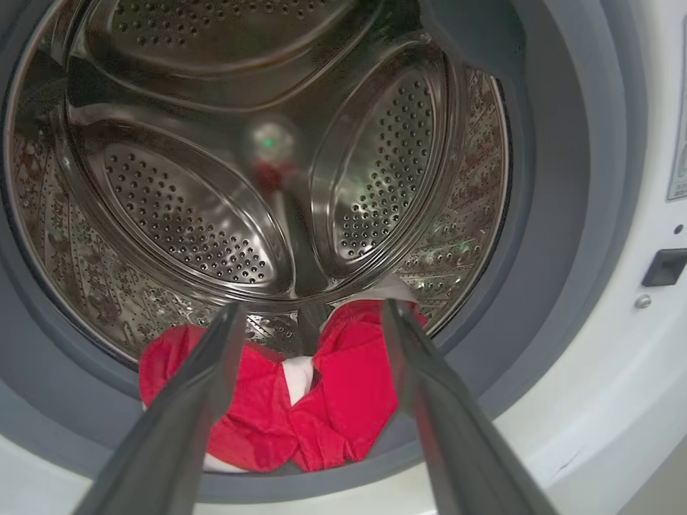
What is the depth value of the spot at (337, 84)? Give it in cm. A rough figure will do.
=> 44 cm, roughly.
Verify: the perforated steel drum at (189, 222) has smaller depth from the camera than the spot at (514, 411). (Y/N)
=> N.
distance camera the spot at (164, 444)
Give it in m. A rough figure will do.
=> 0.06 m.
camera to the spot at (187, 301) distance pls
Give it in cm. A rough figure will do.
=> Roughly 49 cm from the viewpoint.
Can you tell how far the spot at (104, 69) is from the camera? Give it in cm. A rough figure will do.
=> It's 38 cm away.
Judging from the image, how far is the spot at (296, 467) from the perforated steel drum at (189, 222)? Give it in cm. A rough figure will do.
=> Looks like 37 cm.
